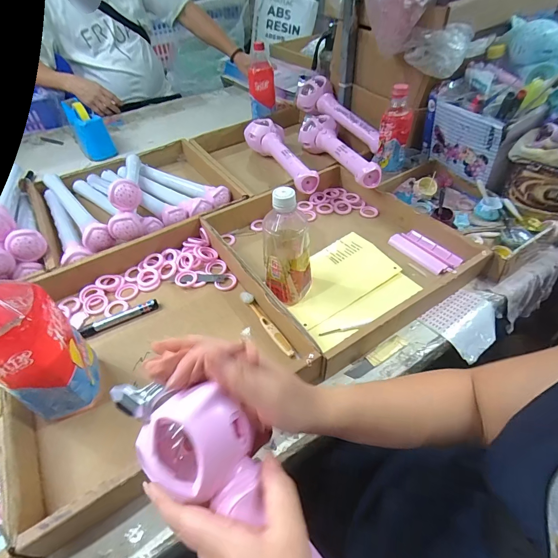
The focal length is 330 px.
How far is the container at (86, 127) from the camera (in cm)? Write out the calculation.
Edge pixels: (75, 100), (104, 160)
Physical size across the view: about 18.5 cm
Apparent size = sqrt((104 - 75)^2 + (160 - 100)^2) = 67 px
Distance = focal length * physical size / apparent size = 330 * 18.5 / 67 = 91.1 cm
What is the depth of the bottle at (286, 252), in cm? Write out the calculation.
Edge pixels: (283, 185), (288, 306)
Physical size across the view: about 17.9 cm
Apparent size = sqrt((288 - 283)^2 + (306 - 185)^2) = 121 px
Distance = focal length * physical size / apparent size = 330 * 17.9 / 121 = 48.8 cm
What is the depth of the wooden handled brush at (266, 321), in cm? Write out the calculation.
Edge pixels: (242, 292), (293, 357)
Physical size across the view: about 12.6 cm
Apparent size = sqrt((293 - 242)^2 + (357 - 292)^2) = 83 px
Distance = focal length * physical size / apparent size = 330 * 12.6 / 83 = 50.1 cm
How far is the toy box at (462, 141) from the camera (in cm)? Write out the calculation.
Edge pixels: (431, 129), (497, 157)
Physical size across the view: about 14.5 cm
Apparent size = sqrt((497 - 431)^2 + (157 - 129)^2) = 72 px
Distance = focal length * physical size / apparent size = 330 * 14.5 / 72 = 66.5 cm
